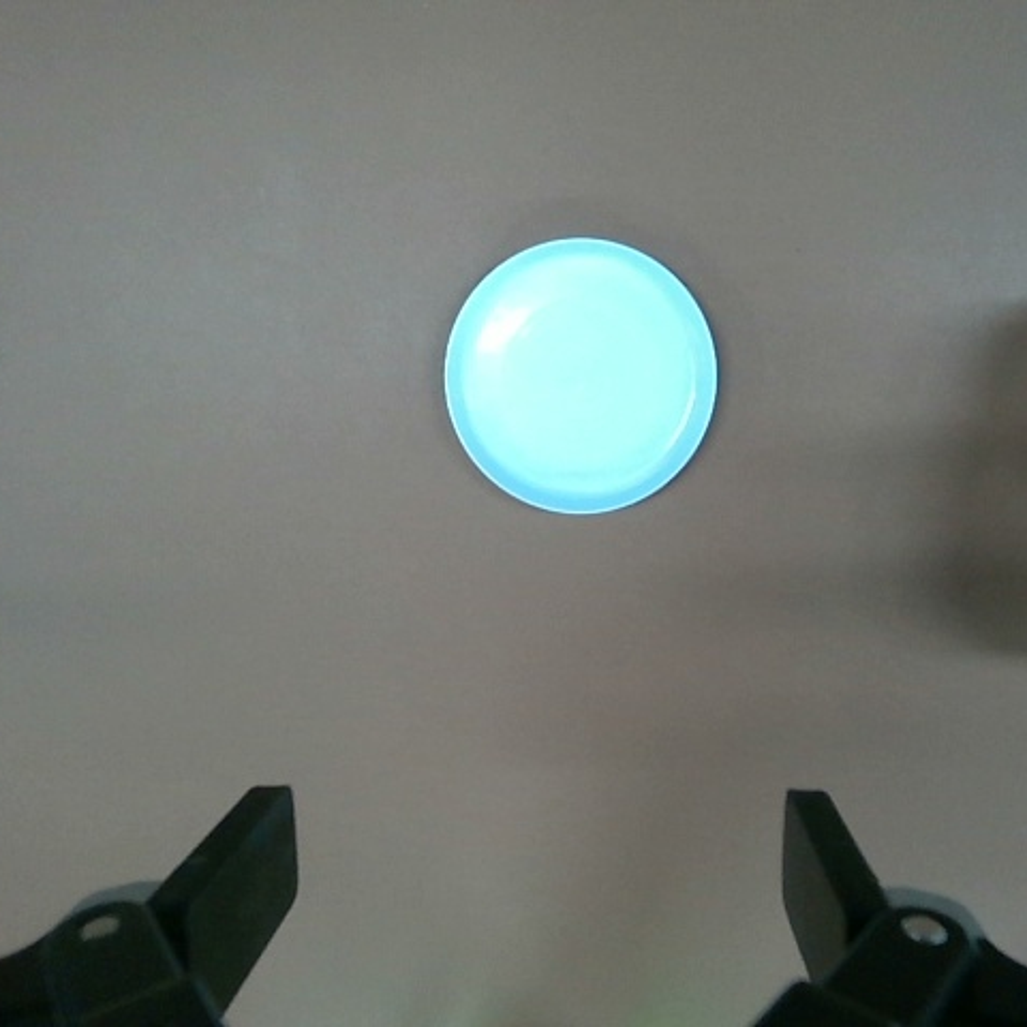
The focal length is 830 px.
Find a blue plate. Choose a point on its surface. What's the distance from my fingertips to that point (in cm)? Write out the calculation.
Where the fingertips would meet: at (538, 836), depth: about 16.4 cm
Blue plate: at (580, 362), depth: about 57.1 cm
Ahead = object depth - fingertip depth = 57.1 - 16.4 = 40.7 cm
Right of the fingertips: about 0.3 cm
Down from the fingertips: about -17.2 cm
Straight-line distance = sqrt(ahead^2 + right^2 + down^2) = sqrt(40.7^2 + 0.3^2 + (-17.2)^2) = 44.2 cm
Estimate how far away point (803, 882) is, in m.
0.139
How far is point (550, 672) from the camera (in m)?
0.620
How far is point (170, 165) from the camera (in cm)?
56.0
